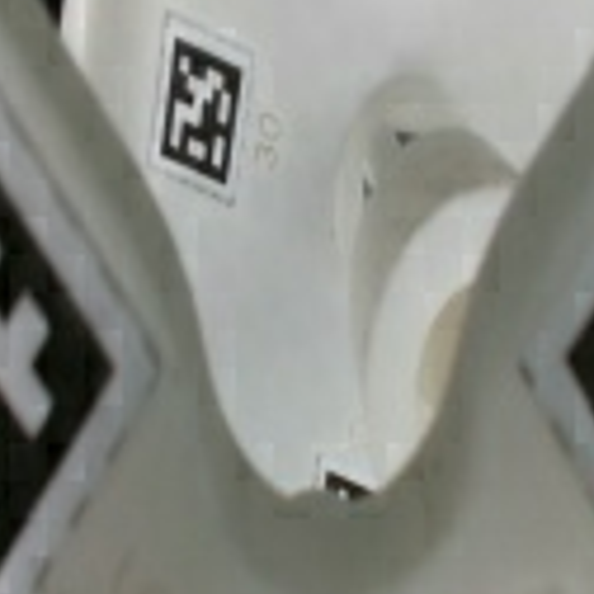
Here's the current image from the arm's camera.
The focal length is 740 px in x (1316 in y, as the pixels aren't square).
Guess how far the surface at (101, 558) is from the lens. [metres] roughly 0.062 m
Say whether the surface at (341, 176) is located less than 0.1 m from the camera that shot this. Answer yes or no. no
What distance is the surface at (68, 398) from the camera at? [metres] roughly 0.059 m
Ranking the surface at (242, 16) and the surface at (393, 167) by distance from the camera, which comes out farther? the surface at (242, 16)
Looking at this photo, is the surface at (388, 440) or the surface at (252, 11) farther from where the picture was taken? the surface at (252, 11)
